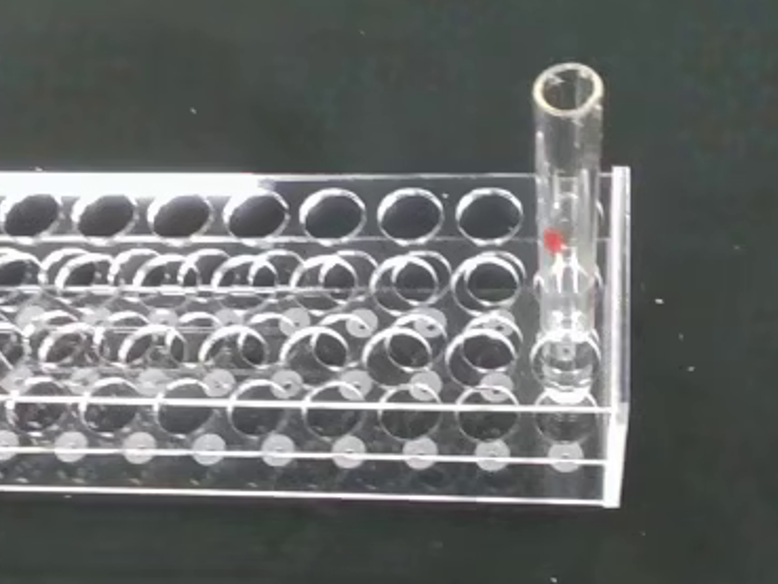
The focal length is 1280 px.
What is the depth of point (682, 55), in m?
0.50
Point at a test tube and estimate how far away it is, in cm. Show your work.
Pixel: (563, 226)
Endpoints: (540, 234), (597, 234)
Span in the image = 597 - 540 = 57 px
Actual span ≈ 1.5 cm
Distance = focal length × actual span / span in the image = 1280 × 1.5 / 57 = 33.7 cm
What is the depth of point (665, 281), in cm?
45.1
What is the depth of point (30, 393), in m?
0.43
